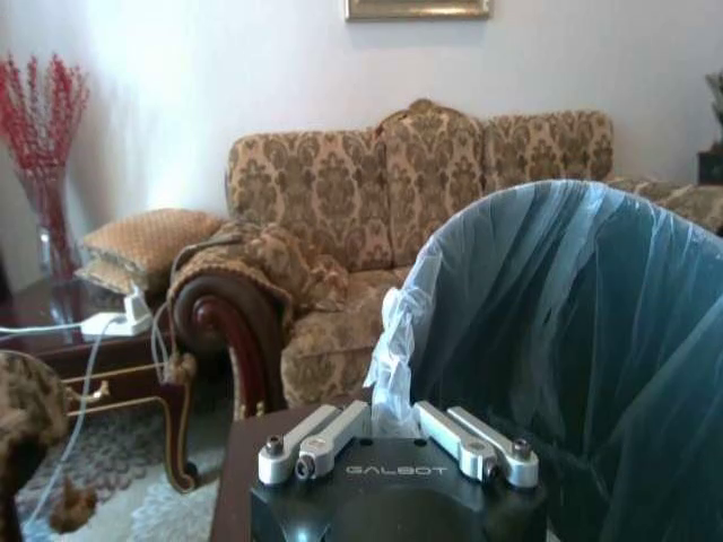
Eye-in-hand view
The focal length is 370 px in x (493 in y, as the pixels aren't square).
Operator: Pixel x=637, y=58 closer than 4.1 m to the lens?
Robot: yes
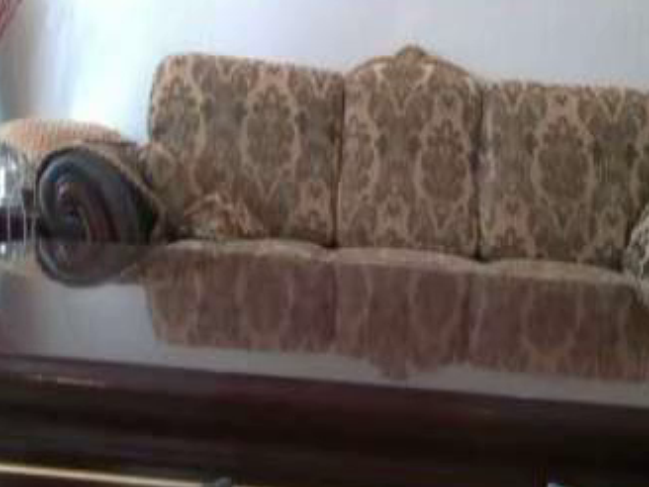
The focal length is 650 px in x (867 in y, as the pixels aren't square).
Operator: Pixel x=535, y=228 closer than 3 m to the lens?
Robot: yes
